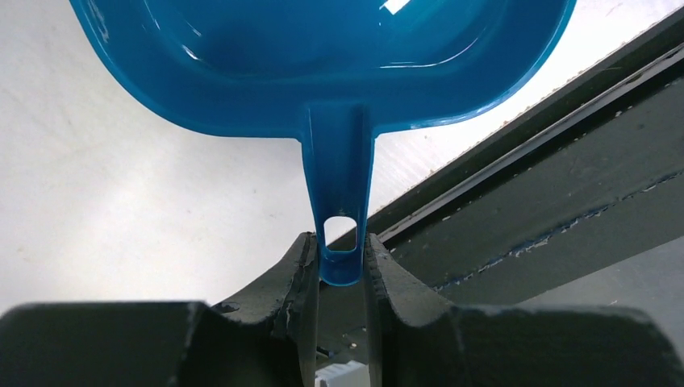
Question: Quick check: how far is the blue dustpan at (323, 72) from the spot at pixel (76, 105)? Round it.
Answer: 0.13 metres

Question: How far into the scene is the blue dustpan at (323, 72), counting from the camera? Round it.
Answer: 0.12 metres

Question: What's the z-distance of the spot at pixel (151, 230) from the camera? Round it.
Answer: 0.22 metres

